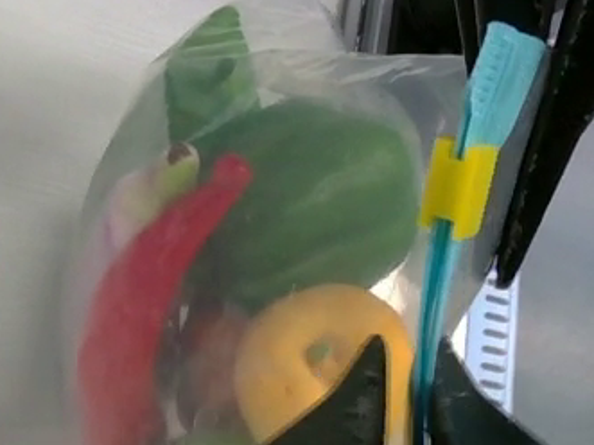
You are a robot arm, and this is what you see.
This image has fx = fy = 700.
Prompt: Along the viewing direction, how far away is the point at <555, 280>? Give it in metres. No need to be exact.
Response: 0.47 metres

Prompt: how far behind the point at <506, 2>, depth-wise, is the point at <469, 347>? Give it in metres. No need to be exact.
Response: 0.31 metres

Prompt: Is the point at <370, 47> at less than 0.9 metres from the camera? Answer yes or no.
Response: yes

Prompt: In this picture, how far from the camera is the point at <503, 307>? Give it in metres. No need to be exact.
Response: 0.44 metres

